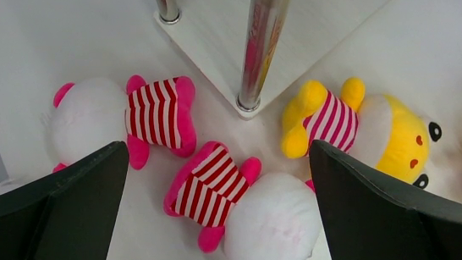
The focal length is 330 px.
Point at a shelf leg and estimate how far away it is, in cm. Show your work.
Location: (261, 39)
Edge pixels: (246, 38), (277, 43)
Apparent size = sqrt((277 - 246)^2 + (43 - 38)^2) = 31 px
Actual size: about 2.3 cm
Depth = focal length * actual size / apparent size = 330 * 2.3 / 31 = 24.5 cm
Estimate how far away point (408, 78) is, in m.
0.476
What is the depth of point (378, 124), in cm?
38.9
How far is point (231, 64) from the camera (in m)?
0.426
